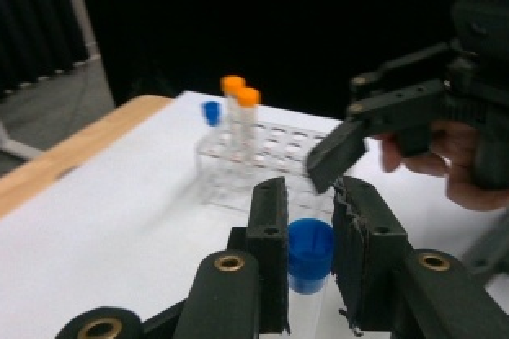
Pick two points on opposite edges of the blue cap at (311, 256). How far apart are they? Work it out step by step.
Physical span ≈ 2.0 cm
Endpoints: (311, 219), (311, 292)
Apparent span = 292 - 219 = 73 px
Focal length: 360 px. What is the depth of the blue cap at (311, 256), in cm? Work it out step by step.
Distance from the camera = focal length * physical span / apparent span = 360 * 2.0 / 73 = 9.9 cm
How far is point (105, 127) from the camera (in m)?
0.562
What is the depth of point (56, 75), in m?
2.253
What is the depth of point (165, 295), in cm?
30.3
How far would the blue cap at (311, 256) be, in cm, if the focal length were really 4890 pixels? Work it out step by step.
Distance from the camera = focal length * physical span / apparent span = 4890 * 2.0 / 73 = 134.0 cm
